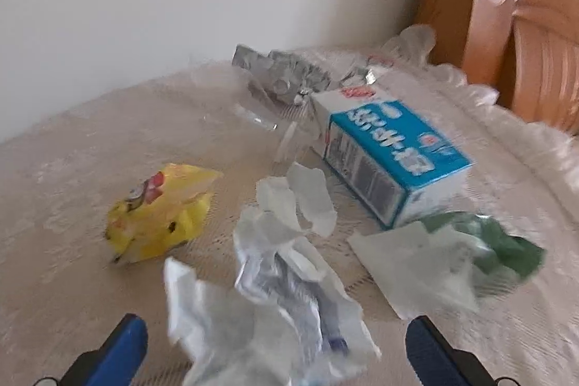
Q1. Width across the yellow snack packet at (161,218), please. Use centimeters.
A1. approx. 4 centimeters

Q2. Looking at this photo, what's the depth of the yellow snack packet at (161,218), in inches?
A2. approx. 6 inches

